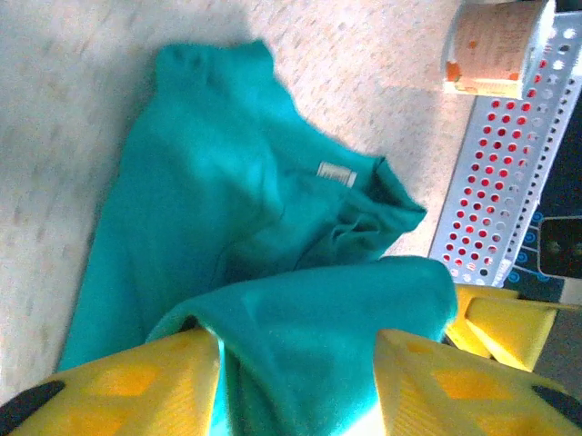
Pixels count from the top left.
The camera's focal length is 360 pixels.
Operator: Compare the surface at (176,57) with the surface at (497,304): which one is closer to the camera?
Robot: The surface at (176,57).
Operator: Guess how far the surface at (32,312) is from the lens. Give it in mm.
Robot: Approximately 112 mm.
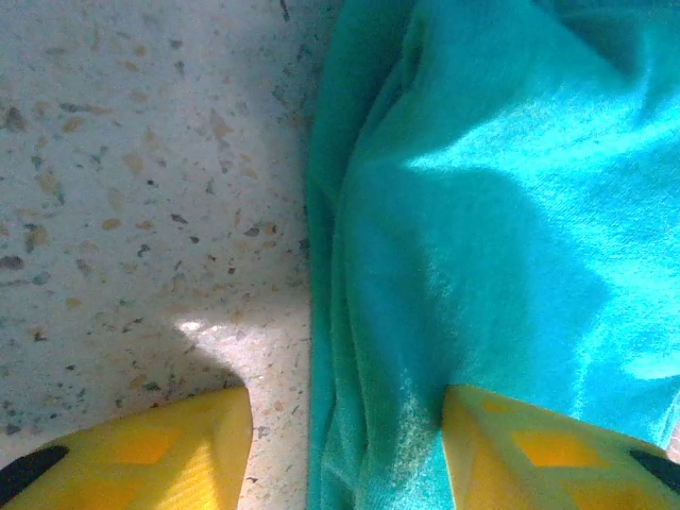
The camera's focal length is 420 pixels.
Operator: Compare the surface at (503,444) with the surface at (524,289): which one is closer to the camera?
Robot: The surface at (503,444).
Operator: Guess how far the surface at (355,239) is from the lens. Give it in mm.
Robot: Approximately 74 mm.
